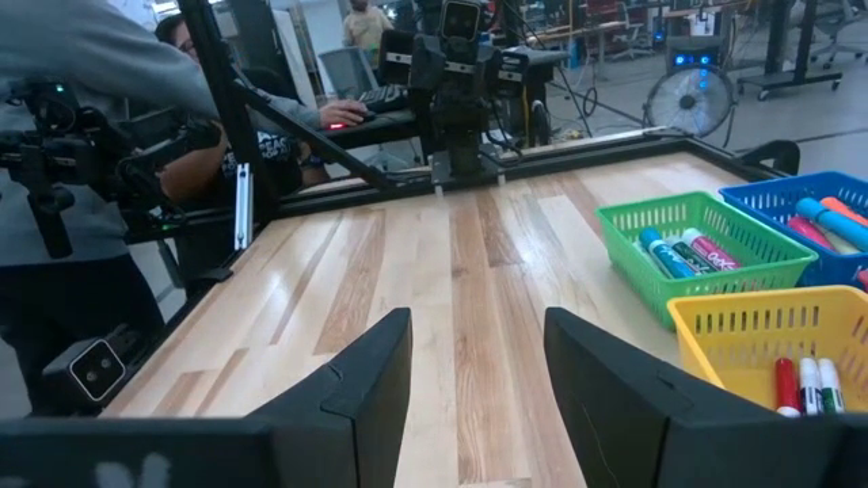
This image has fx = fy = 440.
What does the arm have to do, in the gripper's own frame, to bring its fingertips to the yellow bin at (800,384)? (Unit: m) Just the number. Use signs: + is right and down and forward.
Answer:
(0.215, 0.119, 0.128)
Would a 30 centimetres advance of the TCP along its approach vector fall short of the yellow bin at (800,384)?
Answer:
nope
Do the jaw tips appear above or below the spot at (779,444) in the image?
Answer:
above
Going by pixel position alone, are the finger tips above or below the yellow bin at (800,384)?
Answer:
above
